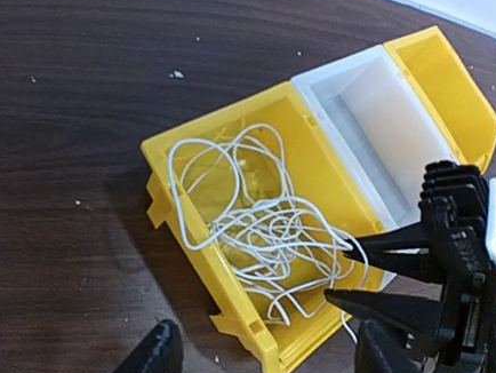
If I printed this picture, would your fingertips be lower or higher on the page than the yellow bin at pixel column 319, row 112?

Lower.

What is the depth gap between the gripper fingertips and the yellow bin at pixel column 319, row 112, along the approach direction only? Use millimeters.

199 mm.

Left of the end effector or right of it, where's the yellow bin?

Right.

